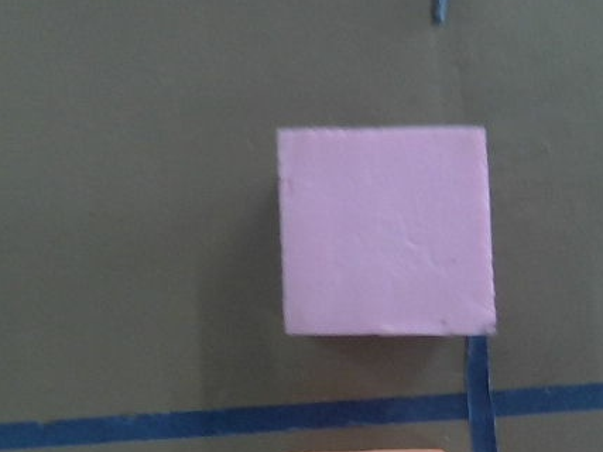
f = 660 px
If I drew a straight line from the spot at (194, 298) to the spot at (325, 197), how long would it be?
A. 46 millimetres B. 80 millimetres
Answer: B
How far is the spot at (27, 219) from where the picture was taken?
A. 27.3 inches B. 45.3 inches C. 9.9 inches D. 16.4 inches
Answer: C
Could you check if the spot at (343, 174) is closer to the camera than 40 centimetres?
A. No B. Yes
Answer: B
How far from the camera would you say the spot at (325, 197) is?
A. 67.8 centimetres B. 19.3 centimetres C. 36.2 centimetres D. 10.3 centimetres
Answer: B
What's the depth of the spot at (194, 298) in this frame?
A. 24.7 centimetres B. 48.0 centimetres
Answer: A
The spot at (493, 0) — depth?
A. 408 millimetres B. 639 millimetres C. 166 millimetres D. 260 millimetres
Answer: D
